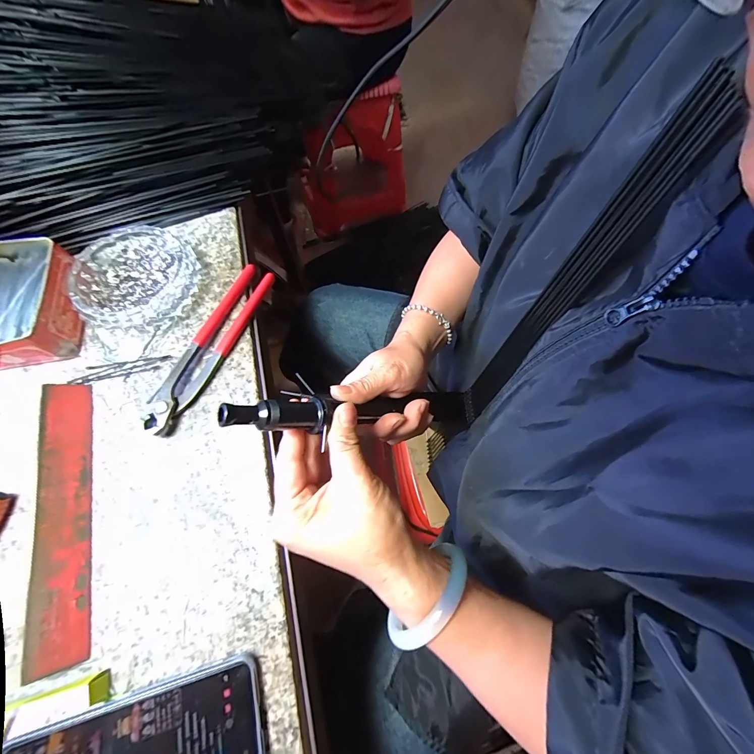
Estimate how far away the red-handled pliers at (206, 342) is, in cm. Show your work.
Edges: (269, 272), (153, 435)
Physical size across the line of sight ≈ 20.6 cm
Size in the image = sqrt((269 - 153)^2 + (435 - 272)^2) = 200 px
Focal length ≈ 330 px
Distance = focal length * physical size / size in the image = 330 * 20.6 / 200 = 34.0 cm
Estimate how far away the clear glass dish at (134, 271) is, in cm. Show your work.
Edges: (69, 277), (198, 277)
Physical size across the line of sight ≈ 14.0 cm
Size in the image = 198 - 69 = 129 px
Distance = focal length * physical size / size in the image = 330 * 14.0 / 129 = 35.8 cm
